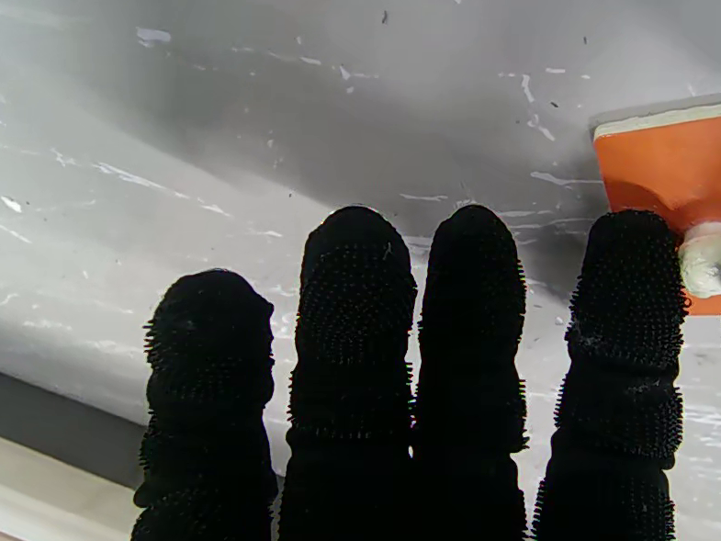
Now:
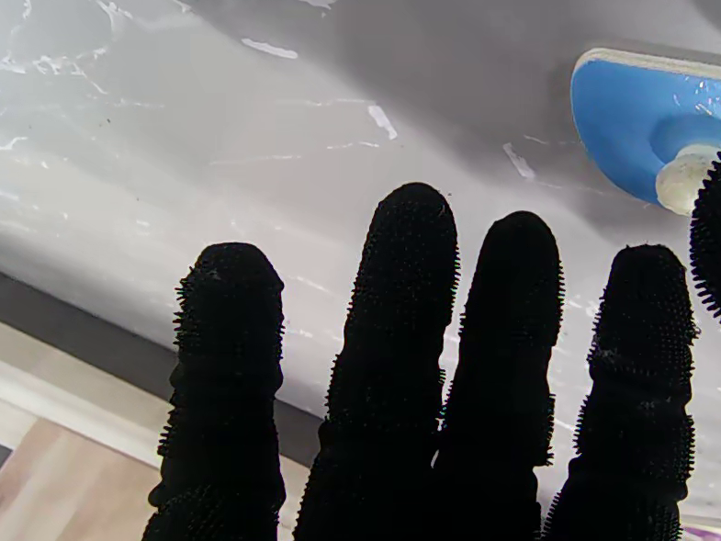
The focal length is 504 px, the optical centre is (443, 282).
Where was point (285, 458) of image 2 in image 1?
hidden
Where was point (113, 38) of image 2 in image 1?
out of view
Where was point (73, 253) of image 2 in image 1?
out of view
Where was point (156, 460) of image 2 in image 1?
out of view
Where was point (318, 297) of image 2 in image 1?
[152, 218]
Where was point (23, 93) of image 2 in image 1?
out of view
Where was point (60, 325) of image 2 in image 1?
out of view
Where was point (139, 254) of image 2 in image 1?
out of view
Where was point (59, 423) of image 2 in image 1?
out of view
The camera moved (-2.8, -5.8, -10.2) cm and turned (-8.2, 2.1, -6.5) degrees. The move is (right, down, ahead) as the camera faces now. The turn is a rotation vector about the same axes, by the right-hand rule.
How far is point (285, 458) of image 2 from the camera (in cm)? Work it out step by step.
Same point in image 1: hidden, so can't triangulate
Estimated depth ≈ 57.0 cm
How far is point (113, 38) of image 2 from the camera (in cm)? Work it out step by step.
Same point in image 1: out of view, so can't triangulate
Estimated depth ≈ 13.1 cm
